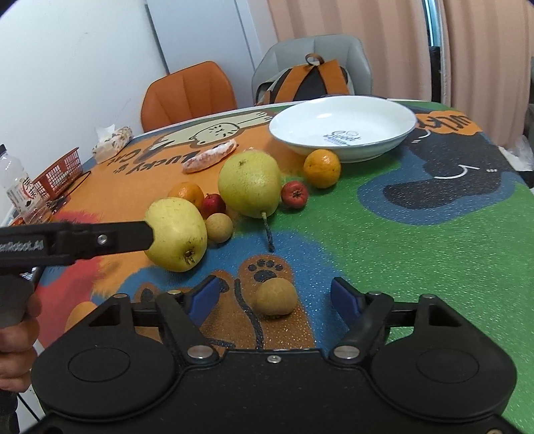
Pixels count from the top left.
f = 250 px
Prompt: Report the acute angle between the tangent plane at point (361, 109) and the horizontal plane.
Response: approx. 38 degrees

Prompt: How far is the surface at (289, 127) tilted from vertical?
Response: approx. 53 degrees

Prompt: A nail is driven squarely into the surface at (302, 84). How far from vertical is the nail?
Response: approx. 34 degrees

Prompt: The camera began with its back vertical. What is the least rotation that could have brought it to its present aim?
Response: approx. 39 degrees

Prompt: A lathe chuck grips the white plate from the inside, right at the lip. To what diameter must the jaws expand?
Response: approx. 19.2 cm

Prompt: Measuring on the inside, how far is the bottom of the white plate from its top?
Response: approx. 3.3 cm

